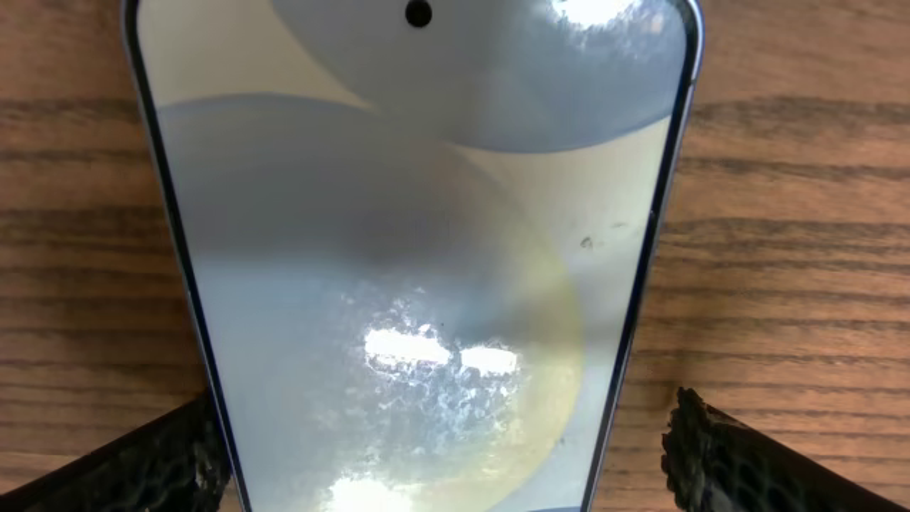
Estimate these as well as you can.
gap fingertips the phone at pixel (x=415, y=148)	57 millimetres
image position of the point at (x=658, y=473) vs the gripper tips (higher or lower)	lower
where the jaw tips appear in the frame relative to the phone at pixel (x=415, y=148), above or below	below
